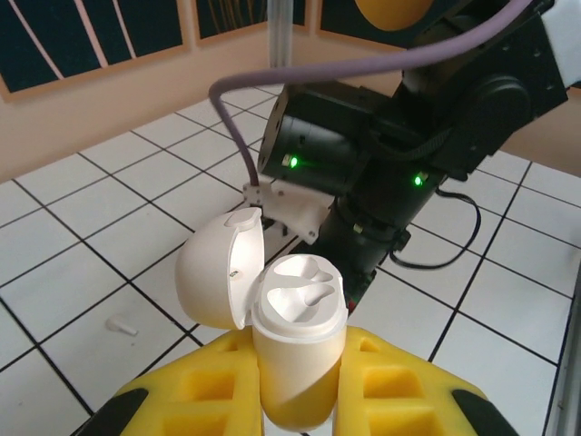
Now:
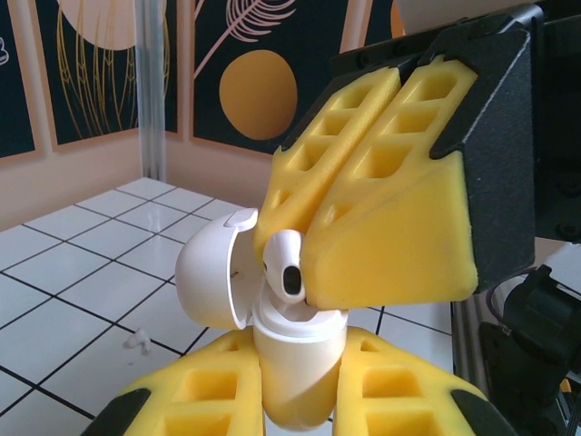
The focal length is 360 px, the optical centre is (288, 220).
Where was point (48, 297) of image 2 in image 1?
[200, 171]
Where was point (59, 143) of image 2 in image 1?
[201, 37]
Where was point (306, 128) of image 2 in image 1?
moved
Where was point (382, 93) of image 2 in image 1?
out of view
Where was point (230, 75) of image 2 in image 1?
out of view
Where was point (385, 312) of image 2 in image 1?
[504, 218]
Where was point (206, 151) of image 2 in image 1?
[332, 45]
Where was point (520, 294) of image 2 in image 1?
out of view
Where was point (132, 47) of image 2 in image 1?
out of view
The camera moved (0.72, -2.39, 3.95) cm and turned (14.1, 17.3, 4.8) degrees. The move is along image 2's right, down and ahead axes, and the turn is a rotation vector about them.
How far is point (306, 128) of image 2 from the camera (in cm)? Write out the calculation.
Same point in image 1: it moved, so can't triangulate
Depth by eye ≈ 10.5 cm
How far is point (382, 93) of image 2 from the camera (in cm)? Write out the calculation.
Same point in image 1: out of view, so can't triangulate
Depth by eye ≈ 9.6 cm
